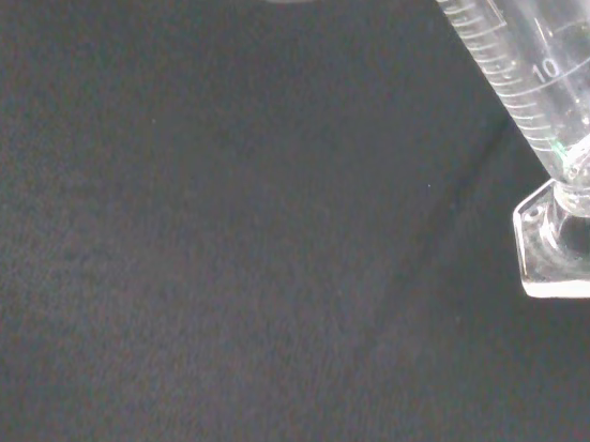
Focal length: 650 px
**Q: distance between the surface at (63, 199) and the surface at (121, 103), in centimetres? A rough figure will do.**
5

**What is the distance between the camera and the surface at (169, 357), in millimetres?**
304

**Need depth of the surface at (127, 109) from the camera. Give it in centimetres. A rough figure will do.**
27

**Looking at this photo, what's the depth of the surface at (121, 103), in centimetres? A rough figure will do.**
27

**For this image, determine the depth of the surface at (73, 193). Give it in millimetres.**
273

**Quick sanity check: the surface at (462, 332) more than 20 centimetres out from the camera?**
yes

